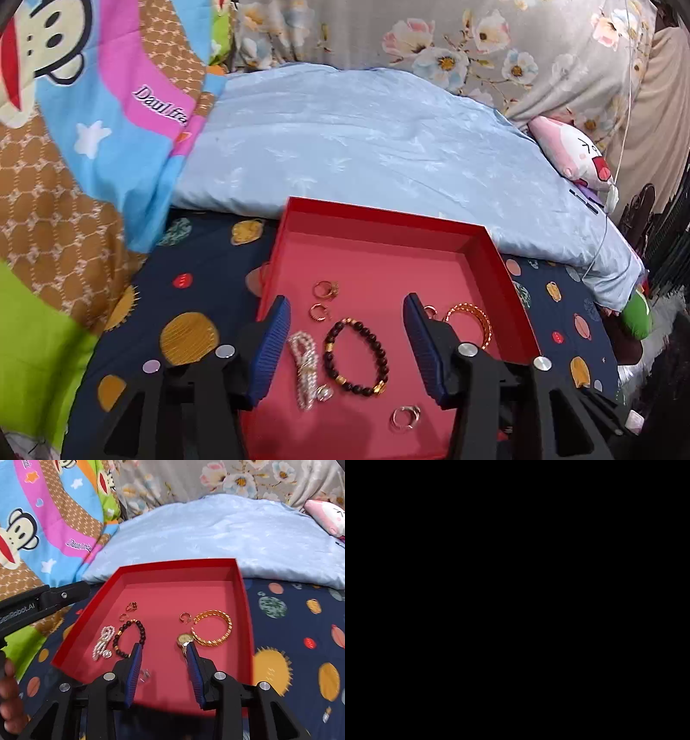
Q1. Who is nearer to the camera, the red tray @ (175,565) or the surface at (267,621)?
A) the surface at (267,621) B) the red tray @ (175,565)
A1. A) the surface at (267,621)

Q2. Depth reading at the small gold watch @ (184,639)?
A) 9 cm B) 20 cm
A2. B) 20 cm

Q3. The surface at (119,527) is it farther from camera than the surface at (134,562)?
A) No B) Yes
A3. B) Yes

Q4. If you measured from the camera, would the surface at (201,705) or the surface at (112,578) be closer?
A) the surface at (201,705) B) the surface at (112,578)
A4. A) the surface at (201,705)

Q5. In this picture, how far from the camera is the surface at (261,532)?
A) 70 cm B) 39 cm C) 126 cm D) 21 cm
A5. B) 39 cm

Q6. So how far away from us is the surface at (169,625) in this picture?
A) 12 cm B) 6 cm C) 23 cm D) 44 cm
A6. C) 23 cm

